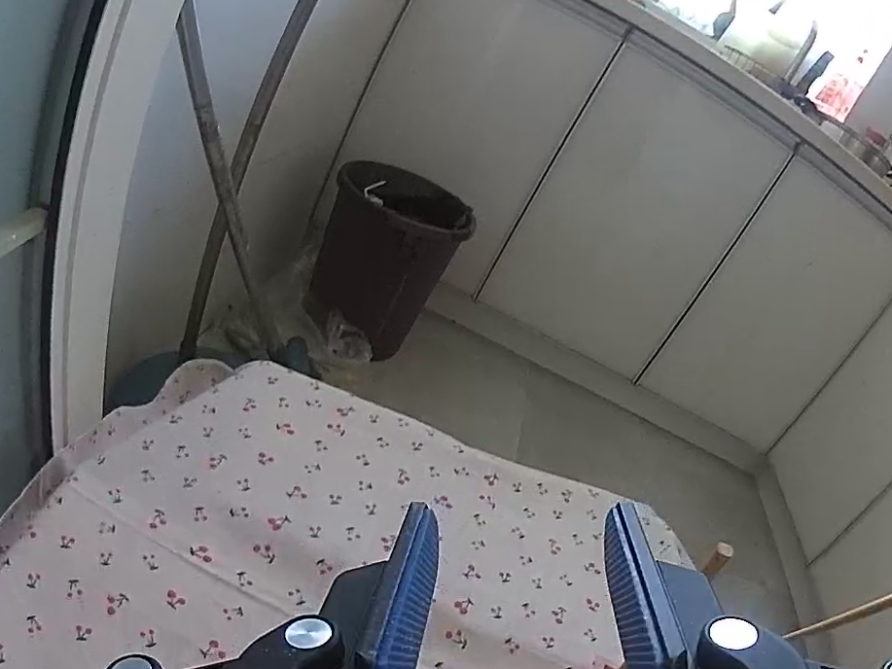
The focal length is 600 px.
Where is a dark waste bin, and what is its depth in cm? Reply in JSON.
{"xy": [392, 232], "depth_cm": 91.1}
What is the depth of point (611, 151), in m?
1.09
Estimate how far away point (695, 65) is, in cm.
99.1
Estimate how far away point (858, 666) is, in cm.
83.2
